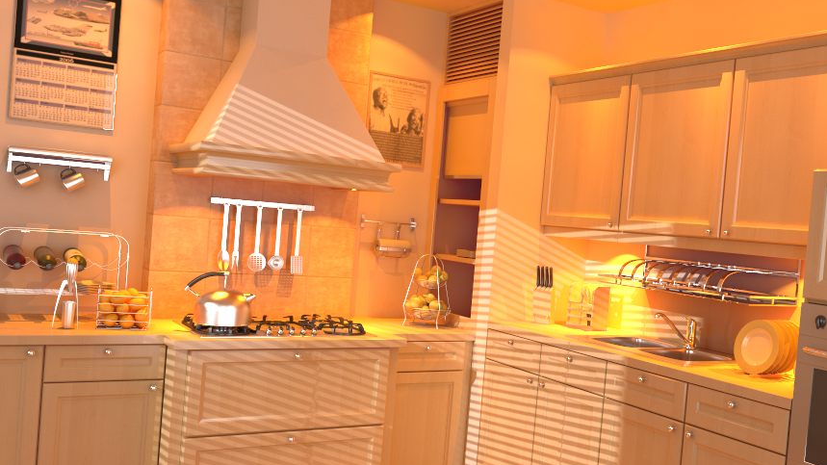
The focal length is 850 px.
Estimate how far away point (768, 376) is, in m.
3.19
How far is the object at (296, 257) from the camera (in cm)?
421.1
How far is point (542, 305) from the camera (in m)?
4.28
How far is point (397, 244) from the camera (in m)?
4.58
